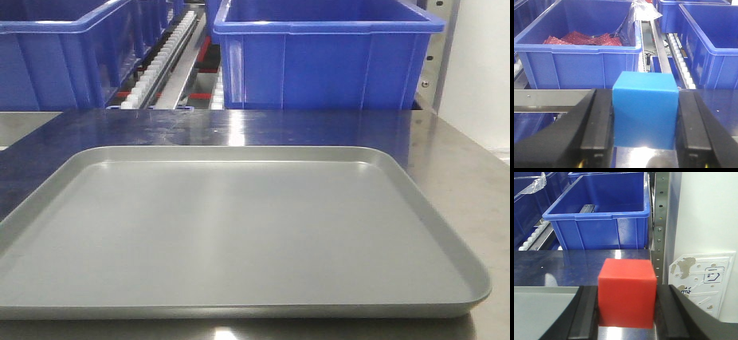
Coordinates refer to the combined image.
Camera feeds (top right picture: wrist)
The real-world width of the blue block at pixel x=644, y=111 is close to 32 mm.
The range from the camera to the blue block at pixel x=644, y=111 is 102 mm.
